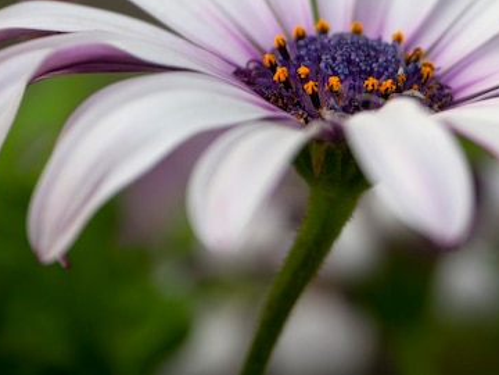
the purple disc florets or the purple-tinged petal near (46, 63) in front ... purple-tinged petal
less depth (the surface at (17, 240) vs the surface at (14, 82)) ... surface at (14, 82)
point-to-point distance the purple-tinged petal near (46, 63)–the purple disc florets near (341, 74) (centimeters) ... 3.6
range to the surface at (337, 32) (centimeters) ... 16.2
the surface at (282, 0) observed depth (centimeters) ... 15.8
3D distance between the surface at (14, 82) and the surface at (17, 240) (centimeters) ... 4.0
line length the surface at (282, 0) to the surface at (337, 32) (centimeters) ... 0.6
